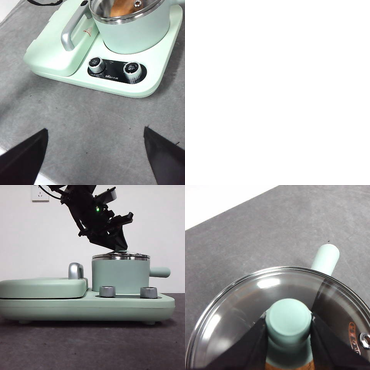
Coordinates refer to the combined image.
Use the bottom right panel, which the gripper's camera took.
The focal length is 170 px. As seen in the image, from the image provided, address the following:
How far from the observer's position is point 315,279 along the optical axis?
181 millimetres

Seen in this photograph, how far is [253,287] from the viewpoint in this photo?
17.9cm

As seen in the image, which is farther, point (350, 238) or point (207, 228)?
point (207, 228)

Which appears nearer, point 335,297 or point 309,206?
point 335,297

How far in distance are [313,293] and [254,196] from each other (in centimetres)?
48.1

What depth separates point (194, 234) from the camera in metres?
0.453

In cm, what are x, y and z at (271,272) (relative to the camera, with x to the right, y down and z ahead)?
(-0.7, -0.6, 18.6)

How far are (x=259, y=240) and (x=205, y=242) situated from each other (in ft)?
0.422

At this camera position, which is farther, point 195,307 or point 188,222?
point 188,222

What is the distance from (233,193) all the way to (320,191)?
27.8cm

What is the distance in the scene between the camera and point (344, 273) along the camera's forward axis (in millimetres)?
368

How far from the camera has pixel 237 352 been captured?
3.08 inches

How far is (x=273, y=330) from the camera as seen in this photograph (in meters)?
0.102

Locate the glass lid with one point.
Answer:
(240, 308)

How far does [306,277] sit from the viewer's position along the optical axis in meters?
0.184

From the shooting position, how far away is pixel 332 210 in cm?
51.1

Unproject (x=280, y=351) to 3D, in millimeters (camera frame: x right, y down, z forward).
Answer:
(2, 47, 112)

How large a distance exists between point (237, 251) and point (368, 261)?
299 millimetres

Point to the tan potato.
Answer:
[307,367]
